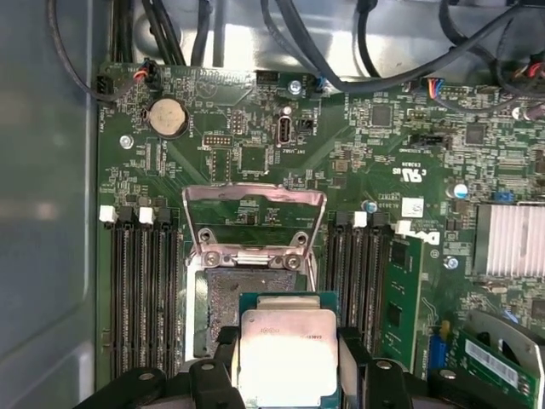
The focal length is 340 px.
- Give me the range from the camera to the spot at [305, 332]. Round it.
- 6 inches
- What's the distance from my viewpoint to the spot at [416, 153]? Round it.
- 8 inches
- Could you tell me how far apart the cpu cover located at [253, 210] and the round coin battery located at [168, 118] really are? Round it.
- 3 inches
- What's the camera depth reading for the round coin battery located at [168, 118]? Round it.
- 7 inches
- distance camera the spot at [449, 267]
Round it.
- 8 inches
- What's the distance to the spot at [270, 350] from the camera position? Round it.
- 6 inches
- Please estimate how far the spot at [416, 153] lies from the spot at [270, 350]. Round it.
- 5 inches
